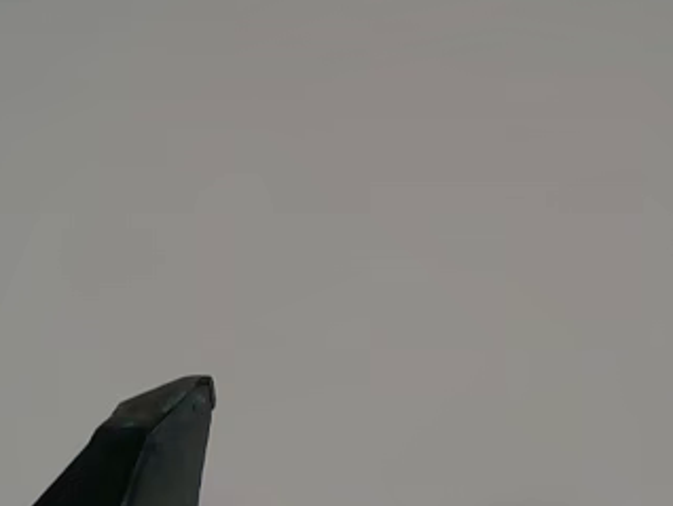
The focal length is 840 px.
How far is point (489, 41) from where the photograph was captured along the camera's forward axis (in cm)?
35.5

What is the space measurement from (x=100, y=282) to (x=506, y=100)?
16.5 cm

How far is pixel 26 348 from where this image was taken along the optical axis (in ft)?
0.729

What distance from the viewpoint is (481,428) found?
19.6 cm

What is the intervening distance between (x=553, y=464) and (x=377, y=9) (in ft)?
0.825

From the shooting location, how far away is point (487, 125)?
0.302 metres

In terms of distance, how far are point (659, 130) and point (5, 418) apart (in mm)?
235

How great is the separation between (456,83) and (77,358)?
0.182 metres

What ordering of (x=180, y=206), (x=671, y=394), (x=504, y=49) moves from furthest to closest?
1. (x=504, y=49)
2. (x=180, y=206)
3. (x=671, y=394)

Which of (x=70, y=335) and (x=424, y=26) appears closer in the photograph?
(x=70, y=335)

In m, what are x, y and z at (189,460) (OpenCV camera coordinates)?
(-0.020, 0.029, 0.113)

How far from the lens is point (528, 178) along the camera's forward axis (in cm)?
27.6

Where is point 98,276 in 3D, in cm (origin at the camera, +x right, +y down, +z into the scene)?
(-6.8, 0.7, 24.3)

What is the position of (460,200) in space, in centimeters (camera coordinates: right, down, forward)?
(4.0, -1.6, 26.5)

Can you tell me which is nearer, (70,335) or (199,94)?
(70,335)

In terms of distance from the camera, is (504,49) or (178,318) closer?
(178,318)

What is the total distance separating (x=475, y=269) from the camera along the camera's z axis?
239mm

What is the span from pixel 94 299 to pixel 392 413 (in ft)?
0.303

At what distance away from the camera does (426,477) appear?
185 mm

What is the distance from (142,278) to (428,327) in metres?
0.083

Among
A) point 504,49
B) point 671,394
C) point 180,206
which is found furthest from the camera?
point 504,49

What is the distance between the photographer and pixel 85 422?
0.654 ft

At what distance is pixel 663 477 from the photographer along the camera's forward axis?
0.604 feet
